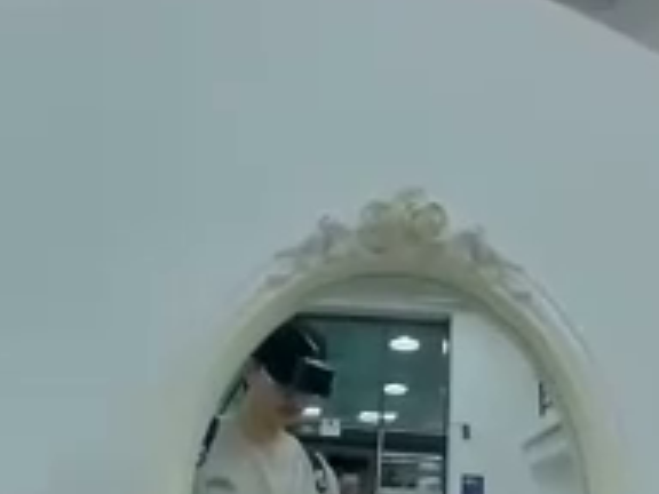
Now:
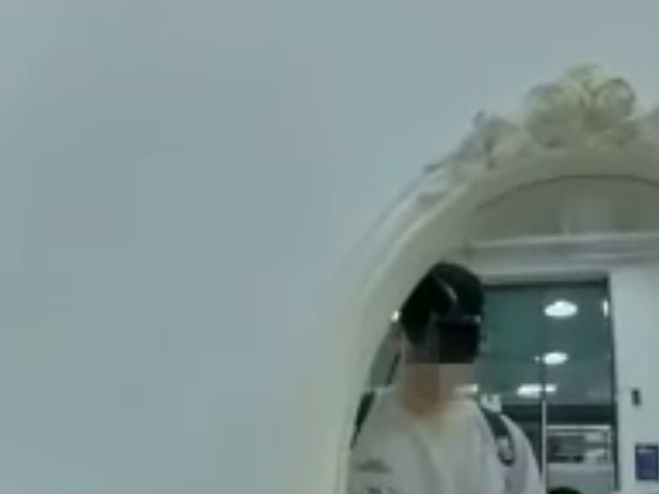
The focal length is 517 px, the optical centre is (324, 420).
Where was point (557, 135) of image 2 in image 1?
[381, 243]
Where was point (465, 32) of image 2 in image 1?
[329, 134]
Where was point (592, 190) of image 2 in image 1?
[404, 285]
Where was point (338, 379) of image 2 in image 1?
[190, 406]
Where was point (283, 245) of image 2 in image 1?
[152, 294]
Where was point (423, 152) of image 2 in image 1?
[278, 235]
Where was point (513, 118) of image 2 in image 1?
[348, 225]
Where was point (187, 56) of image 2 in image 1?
[88, 97]
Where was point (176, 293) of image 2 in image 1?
[54, 321]
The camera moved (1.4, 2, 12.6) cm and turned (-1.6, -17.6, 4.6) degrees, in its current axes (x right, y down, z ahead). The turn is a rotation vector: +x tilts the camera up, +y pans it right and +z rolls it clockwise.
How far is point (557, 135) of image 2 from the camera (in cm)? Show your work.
In image 1: (381, 243)
Lens distortion: too large to triangulate
Estimated depth ≈ 40.7 cm
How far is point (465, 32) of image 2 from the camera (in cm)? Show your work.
In image 1: (329, 134)
Lens distortion: too large to triangulate
Estimated depth ≈ 50.4 cm
